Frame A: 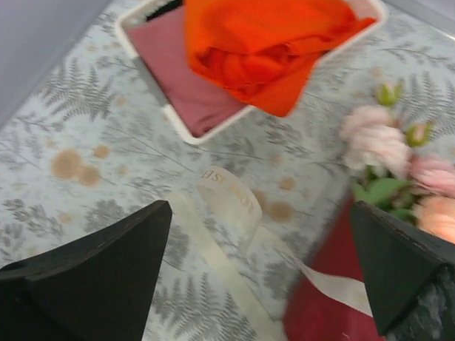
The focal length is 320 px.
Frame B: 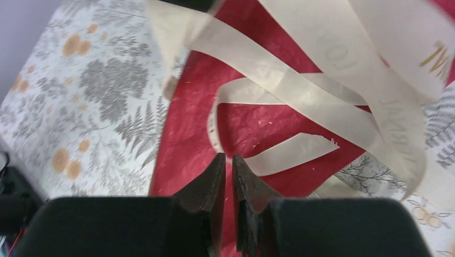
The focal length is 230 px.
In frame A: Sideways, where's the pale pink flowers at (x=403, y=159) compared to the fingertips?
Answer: About 15.4 cm to the right.
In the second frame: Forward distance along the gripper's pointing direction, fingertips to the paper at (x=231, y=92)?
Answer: Approx. 7.4 cm.
